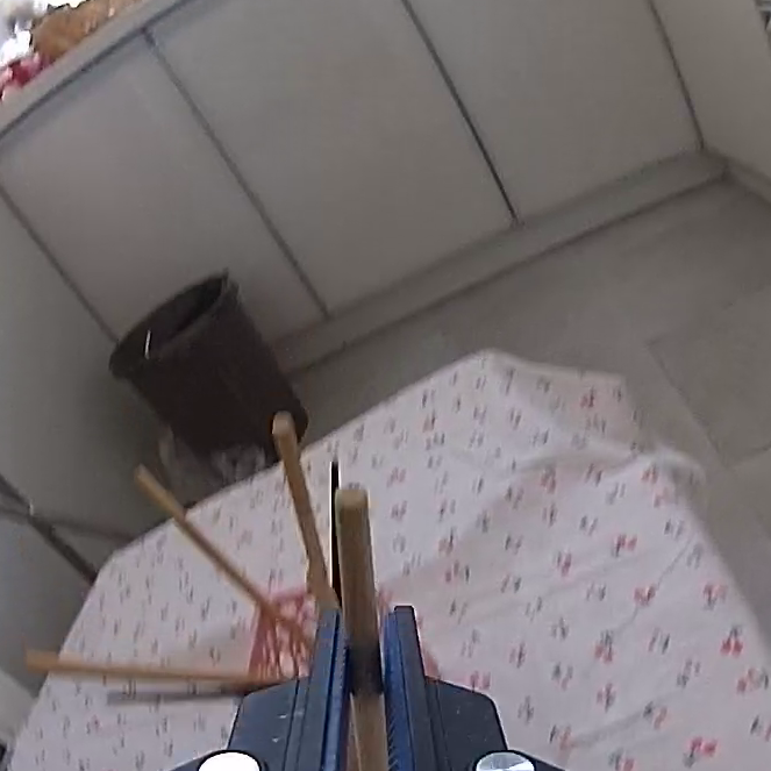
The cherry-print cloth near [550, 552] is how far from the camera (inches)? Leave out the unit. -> 18.3
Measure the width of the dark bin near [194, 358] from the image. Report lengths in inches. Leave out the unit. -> 8.5
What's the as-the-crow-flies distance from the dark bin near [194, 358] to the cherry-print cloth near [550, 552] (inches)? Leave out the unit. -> 30.2
